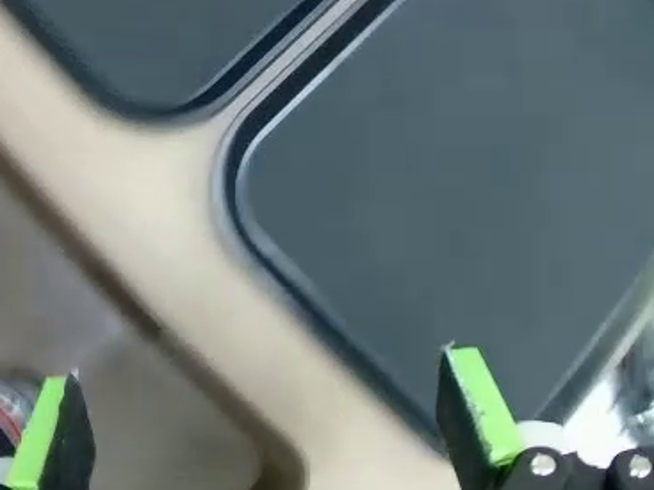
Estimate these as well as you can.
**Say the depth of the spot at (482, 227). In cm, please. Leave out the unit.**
37.5

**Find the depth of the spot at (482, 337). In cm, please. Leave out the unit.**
37.5

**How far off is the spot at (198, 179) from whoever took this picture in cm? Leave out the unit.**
34.6

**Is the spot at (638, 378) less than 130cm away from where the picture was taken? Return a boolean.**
True

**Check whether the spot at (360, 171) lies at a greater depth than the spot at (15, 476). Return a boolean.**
True

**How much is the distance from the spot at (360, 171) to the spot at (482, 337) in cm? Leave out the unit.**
12.1

